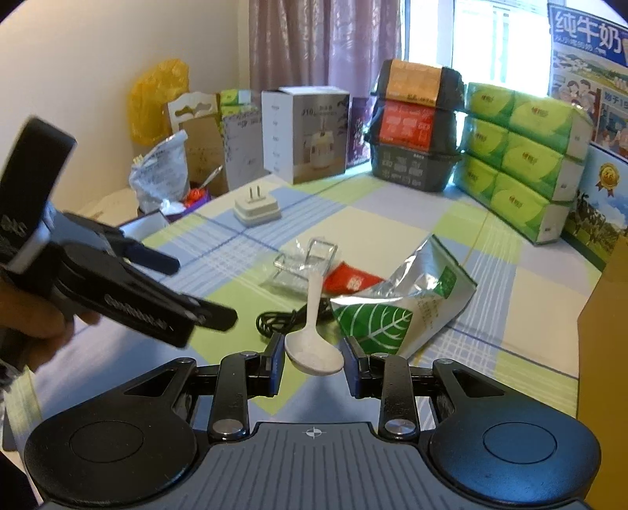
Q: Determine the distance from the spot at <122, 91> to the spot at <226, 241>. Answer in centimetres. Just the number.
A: 147
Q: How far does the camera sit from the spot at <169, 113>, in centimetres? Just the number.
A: 117
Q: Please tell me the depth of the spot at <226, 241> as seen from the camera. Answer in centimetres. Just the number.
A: 40
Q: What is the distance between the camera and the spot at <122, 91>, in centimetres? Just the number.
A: 112
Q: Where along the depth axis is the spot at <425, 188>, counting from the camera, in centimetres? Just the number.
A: 55
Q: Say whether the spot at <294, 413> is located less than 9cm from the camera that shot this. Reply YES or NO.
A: NO
